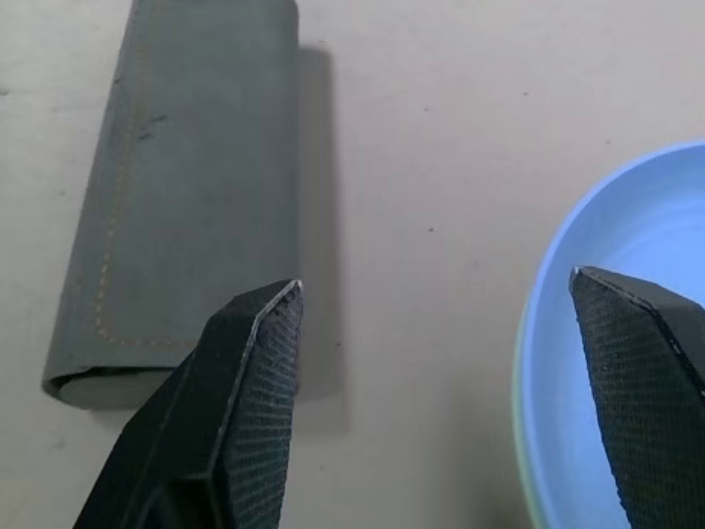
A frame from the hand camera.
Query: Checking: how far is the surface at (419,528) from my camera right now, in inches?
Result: roughly 5.8 in
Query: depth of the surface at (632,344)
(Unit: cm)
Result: roughly 7.9 cm
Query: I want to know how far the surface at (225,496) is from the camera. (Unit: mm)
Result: roughly 63 mm
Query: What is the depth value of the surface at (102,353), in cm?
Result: roughly 13.8 cm
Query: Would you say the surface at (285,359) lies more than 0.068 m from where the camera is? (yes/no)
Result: yes
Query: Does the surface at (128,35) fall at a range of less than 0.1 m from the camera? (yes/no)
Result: no
